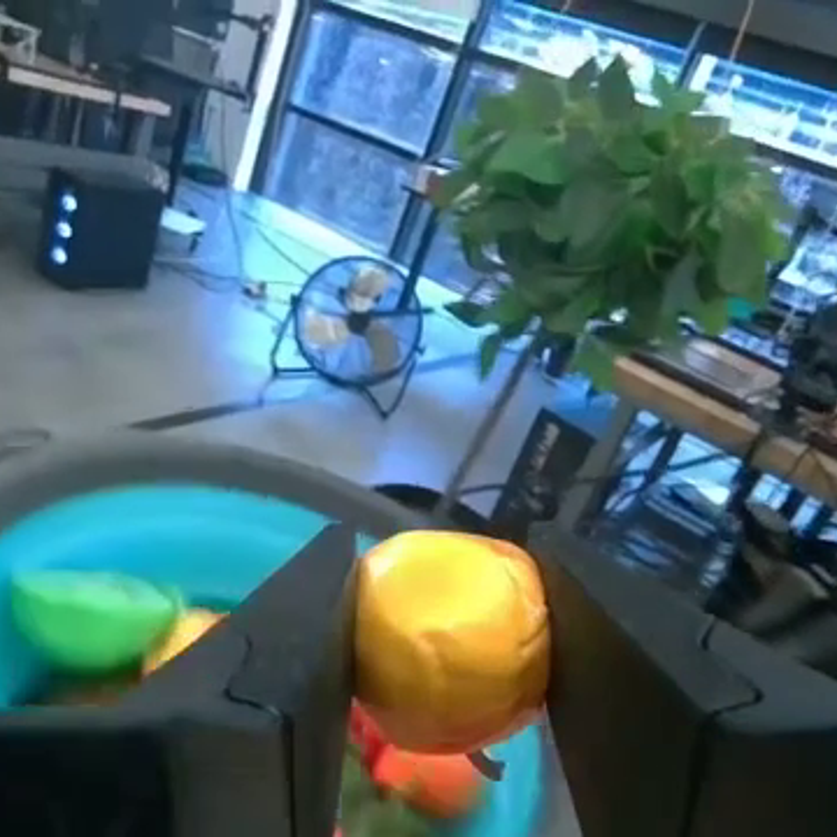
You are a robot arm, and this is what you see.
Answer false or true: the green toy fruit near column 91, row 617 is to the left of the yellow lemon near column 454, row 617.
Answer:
True.
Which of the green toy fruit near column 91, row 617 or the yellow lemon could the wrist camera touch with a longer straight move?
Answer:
The green toy fruit.
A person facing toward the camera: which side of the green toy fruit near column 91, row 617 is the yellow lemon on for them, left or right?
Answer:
Left.
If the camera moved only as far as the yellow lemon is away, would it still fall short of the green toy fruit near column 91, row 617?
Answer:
Yes.
